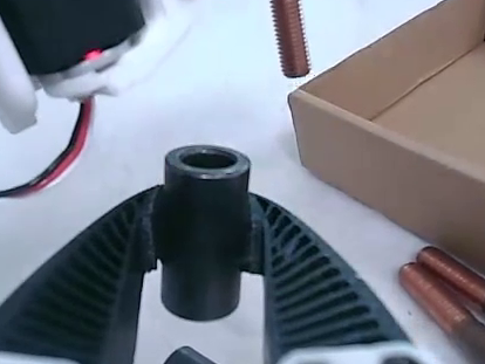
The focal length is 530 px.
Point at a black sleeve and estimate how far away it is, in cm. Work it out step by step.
Position in the image: (204, 232)
Edge pixels: (202, 145), (202, 321)
Size in the image = 321 − 145 = 176 px
True size ≈ 4.0 cm
Depth = focal length × true size / size in the image = 530 × 4.0 / 176 = 12.0 cm
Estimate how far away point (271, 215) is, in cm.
11.8
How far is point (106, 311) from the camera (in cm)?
9.0
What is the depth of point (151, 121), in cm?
33.2
